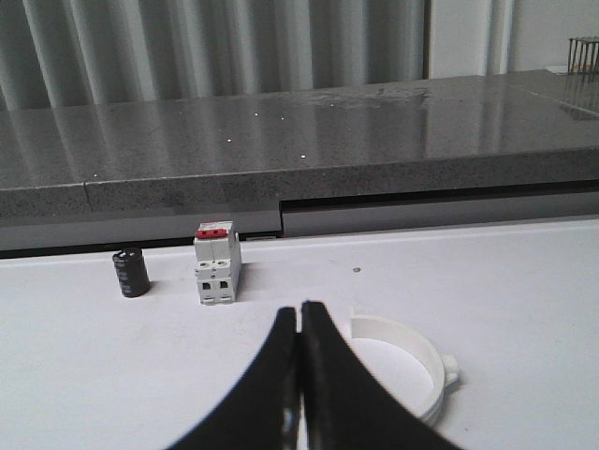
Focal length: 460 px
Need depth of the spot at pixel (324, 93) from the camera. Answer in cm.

100.3

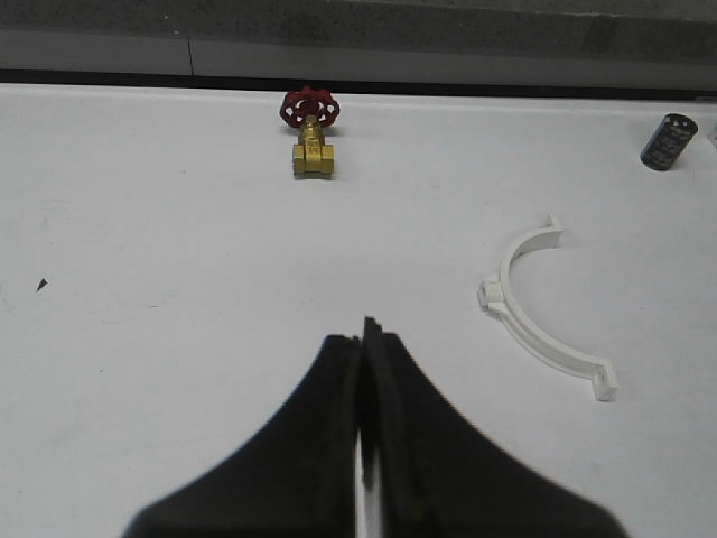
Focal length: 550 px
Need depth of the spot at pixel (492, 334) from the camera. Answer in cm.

38.4

